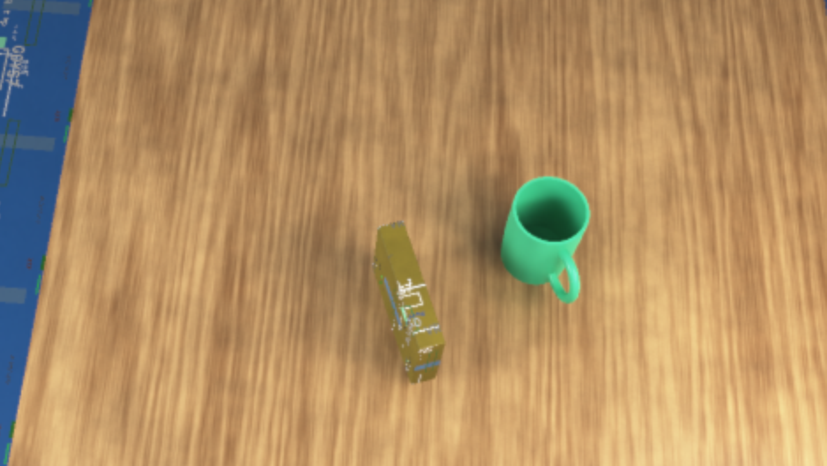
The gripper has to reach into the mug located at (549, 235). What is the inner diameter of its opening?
69mm.

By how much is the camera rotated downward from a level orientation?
62 degrees.

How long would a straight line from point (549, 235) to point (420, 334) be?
227mm.

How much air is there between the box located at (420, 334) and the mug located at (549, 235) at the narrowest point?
104mm.

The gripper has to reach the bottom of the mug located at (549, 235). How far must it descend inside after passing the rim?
89mm.

